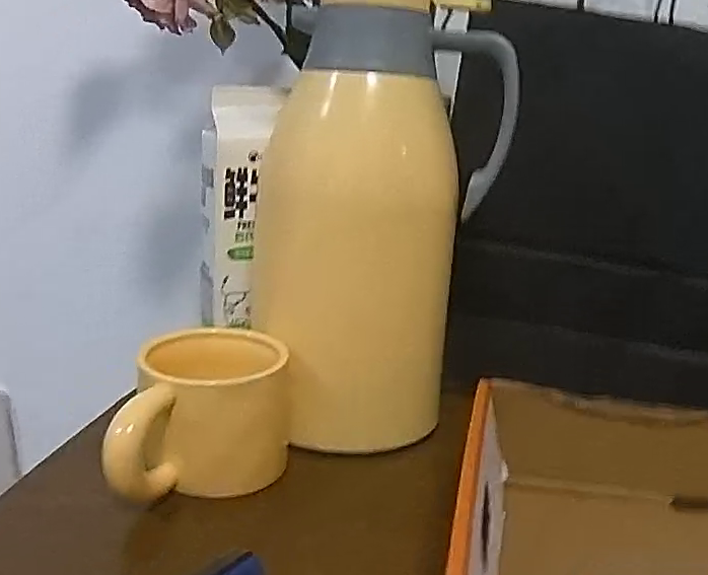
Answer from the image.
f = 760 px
Can you see whether the surface at column 661, row 60 or the surface at column 446, row 512 is farther from the camera?
the surface at column 661, row 60
camera distance: the surface at column 545, row 219 less than the surface at column 158, row 191? True or false?
true
Give me the range from the camera to the surface at column 15, row 521.
0.400 metres
Quick one: depth of the surface at column 133, row 454?
0.390 metres
How much distance lies between the surface at column 661, row 60 and the surface at column 545, row 219, point to point?
0.158 metres
What is the depth value of the surface at column 160, row 452?
0.434 metres
